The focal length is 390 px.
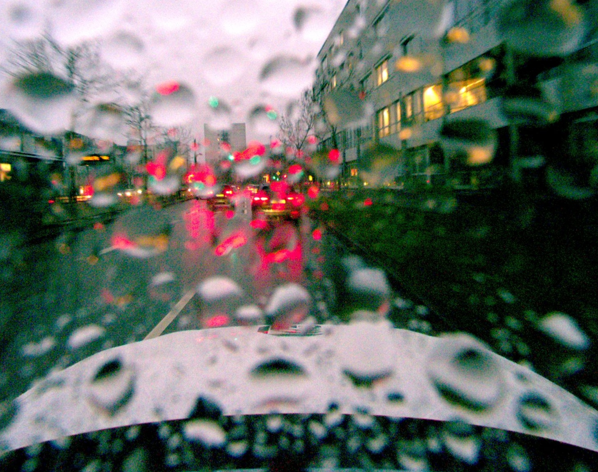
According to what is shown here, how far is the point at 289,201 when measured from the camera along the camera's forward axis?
44.1 feet

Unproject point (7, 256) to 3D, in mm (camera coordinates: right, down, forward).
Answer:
(-6643, 440, 8771)

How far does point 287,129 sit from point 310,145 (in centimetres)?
233

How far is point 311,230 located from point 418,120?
15460 mm

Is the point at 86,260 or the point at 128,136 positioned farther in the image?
the point at 128,136

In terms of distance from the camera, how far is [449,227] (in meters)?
9.03

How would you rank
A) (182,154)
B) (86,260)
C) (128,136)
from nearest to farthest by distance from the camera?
(86,260) < (128,136) < (182,154)

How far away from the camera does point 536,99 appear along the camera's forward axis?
14415mm

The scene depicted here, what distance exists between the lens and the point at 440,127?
841 inches

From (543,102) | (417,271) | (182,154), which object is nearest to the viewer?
(417,271)

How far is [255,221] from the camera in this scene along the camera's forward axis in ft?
43.7

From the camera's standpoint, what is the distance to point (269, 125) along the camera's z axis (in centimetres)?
2938

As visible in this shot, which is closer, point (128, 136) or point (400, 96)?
point (400, 96)

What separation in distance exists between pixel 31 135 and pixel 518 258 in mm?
92582

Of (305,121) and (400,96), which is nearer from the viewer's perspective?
(400,96)

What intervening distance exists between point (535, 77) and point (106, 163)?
79.1 ft

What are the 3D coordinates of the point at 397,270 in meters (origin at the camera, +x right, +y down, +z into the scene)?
(1.59, 0.52, 6.50)

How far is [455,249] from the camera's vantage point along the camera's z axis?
699cm

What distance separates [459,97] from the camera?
25.0m

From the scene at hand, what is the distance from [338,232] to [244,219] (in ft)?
11.6

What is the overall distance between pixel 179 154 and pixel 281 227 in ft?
106

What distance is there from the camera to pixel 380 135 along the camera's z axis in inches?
1232

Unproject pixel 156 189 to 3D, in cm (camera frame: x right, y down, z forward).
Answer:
(-1328, -434, 3565)
